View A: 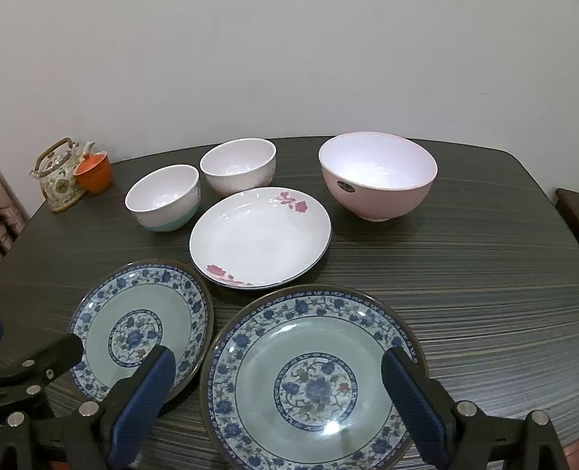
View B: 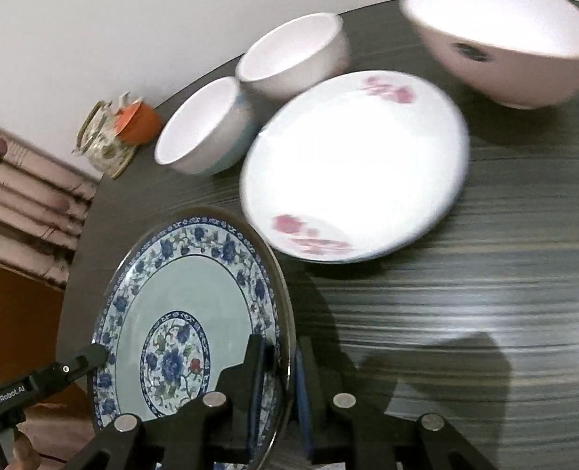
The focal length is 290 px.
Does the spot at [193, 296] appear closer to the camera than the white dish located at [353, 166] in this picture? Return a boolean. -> true
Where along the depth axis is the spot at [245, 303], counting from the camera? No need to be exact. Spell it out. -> fourteen centimetres
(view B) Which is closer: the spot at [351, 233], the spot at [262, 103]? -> the spot at [351, 233]
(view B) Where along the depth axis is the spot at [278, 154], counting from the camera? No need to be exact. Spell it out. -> twenty-five centimetres
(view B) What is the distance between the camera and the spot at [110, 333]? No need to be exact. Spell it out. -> nineteen centimetres
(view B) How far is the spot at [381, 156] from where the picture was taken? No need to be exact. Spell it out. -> twenty centimetres
